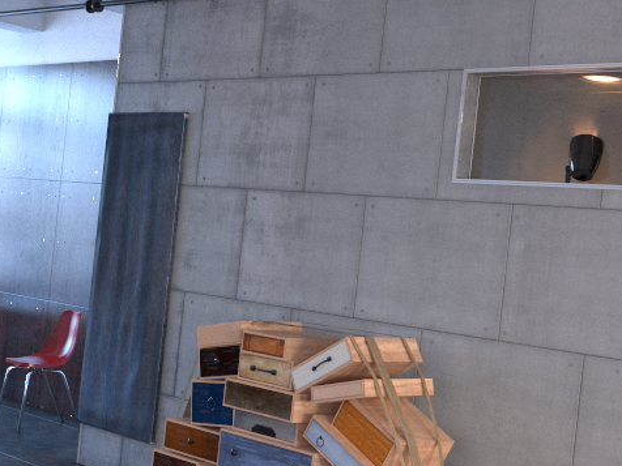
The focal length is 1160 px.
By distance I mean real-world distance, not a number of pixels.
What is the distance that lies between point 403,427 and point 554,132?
1.68 metres

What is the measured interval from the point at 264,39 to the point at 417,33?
1.24 meters

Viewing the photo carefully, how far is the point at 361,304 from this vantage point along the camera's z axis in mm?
6493

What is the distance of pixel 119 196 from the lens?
811 centimetres

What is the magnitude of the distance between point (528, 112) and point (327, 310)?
1.65 meters

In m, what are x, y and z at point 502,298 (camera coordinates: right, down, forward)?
(0.97, 0.33, 5.83)

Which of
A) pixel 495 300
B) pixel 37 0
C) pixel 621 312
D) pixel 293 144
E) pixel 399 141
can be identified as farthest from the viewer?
pixel 37 0

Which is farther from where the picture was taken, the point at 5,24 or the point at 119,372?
the point at 5,24

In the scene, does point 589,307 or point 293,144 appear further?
point 293,144

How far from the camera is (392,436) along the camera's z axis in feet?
17.7

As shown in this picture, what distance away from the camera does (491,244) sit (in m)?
5.90

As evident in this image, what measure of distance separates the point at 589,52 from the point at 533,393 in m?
1.68

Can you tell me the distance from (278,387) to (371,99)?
5.83 feet

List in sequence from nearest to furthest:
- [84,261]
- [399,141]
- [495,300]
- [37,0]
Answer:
[495,300]
[399,141]
[84,261]
[37,0]

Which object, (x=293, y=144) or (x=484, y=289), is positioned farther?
(x=293, y=144)

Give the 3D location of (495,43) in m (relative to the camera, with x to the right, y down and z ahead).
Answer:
(0.96, -0.98, 5.99)

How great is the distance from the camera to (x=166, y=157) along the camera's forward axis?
776cm

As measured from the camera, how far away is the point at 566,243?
5.59 metres

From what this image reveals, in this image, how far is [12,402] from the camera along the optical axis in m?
10.7

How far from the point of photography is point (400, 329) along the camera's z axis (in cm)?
627

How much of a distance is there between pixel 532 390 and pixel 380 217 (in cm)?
137

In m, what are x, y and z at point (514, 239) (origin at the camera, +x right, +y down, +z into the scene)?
(1.02, 0.03, 5.81)

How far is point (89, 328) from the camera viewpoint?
823 centimetres
